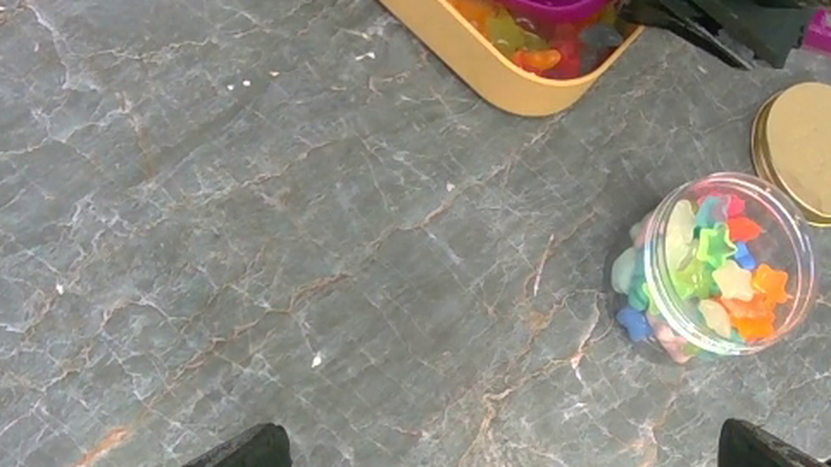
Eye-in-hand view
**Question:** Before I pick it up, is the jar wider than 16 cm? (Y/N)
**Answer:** N

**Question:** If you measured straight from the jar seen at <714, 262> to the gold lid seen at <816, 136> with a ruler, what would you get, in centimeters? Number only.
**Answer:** 13.8

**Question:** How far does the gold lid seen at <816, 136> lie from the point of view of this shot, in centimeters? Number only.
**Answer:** 42.2

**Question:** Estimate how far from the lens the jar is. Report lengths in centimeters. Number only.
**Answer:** 34.3

